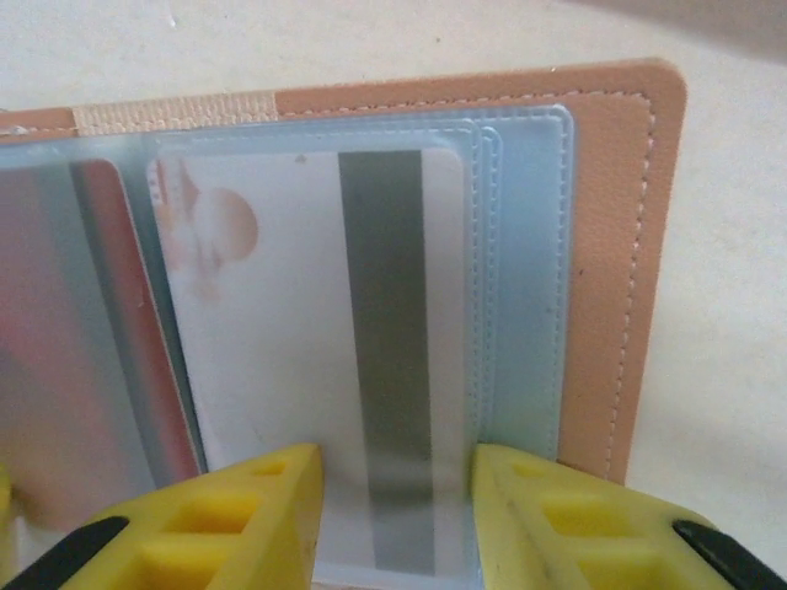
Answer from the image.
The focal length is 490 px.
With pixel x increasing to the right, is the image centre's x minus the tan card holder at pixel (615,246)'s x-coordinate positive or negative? Negative.
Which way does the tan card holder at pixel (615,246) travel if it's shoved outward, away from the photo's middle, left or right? Right.
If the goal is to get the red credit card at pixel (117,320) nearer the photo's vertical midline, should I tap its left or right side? Left.
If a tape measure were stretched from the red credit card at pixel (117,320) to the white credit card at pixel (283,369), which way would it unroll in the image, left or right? Right.
